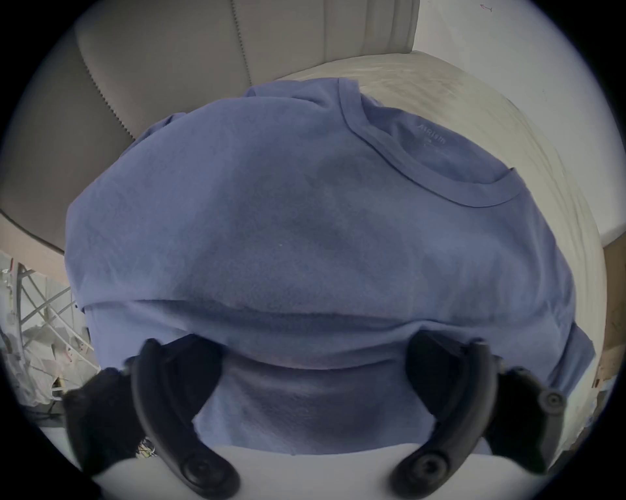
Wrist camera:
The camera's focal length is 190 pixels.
distance from camera to the surface at column 312, row 323 - 7.6 cm
distance from camera to the surface at column 403, row 258 - 8.5 cm
distance from camera to the surface at column 161, row 326 - 7.0 cm
